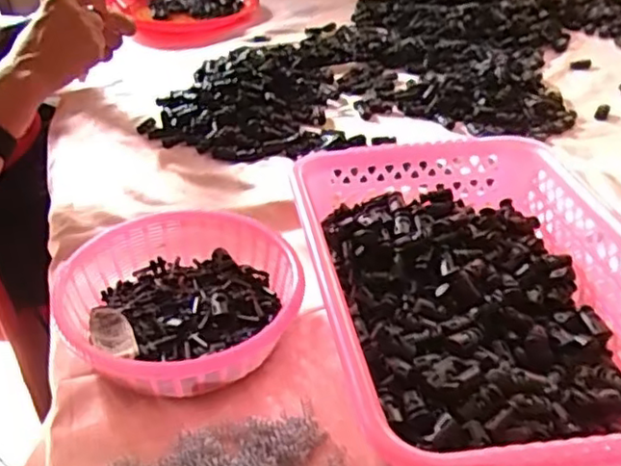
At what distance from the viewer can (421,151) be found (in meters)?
0.56

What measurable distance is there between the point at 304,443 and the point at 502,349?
0.464 feet

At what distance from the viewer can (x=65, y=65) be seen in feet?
2.07

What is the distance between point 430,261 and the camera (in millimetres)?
481

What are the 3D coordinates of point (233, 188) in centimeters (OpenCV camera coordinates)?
(-7.6, -4.4, 63.6)

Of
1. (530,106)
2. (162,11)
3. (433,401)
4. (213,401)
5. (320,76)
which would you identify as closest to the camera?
(433,401)

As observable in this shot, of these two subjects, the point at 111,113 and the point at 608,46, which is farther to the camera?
the point at 608,46

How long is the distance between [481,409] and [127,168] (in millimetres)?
453

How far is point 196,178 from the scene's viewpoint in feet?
2.15

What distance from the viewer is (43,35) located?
0.61 m

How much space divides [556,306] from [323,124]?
36.9cm

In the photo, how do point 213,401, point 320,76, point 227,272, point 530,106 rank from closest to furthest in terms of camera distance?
point 213,401, point 227,272, point 530,106, point 320,76

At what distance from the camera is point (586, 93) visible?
31.93 inches

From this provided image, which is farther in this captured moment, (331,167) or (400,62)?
(400,62)

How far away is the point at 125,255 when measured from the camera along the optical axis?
0.51 meters

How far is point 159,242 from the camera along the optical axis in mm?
519

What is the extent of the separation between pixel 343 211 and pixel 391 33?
0.54 meters

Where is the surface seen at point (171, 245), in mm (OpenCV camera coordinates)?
(-113, 11, 522)

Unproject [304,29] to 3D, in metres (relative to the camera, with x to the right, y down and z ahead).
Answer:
(-0.010, -0.326, 1.032)

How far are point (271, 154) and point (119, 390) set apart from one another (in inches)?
13.08

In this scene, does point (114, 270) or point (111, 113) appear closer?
point (114, 270)

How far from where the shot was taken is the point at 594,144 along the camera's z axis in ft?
2.34

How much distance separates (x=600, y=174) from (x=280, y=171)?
1.022ft
